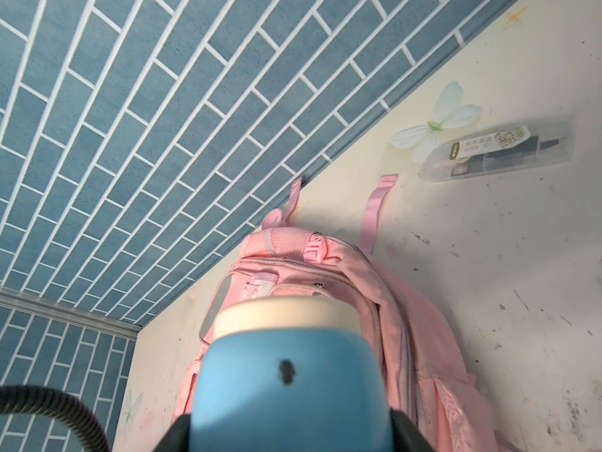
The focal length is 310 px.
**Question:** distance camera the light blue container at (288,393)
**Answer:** Depth: 6.9 cm.

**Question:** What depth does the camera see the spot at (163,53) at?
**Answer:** The camera is 44.2 cm from the spot at (163,53).

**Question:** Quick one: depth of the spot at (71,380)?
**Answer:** Depth: 75.8 cm.

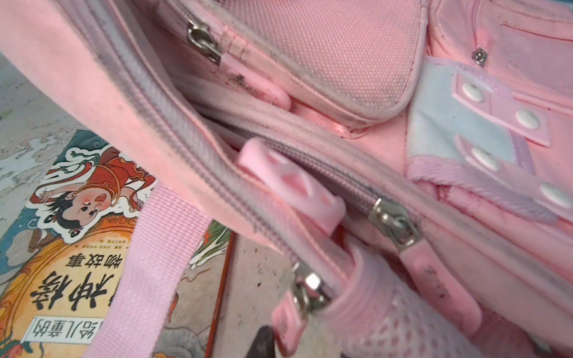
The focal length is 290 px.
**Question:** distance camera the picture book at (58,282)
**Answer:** Depth: 21.3 cm.

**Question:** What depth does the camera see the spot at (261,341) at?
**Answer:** The camera is 8.6 cm from the spot at (261,341).

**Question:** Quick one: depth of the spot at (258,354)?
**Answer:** Depth: 8.1 cm.

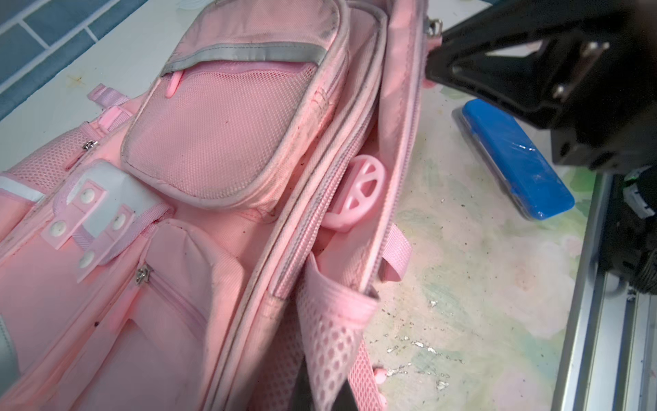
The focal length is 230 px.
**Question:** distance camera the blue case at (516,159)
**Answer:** Depth: 26.5 cm.

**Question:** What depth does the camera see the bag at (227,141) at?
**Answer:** The camera is 14.3 cm from the bag at (227,141).

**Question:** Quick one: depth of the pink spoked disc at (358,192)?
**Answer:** Depth: 9.5 cm.

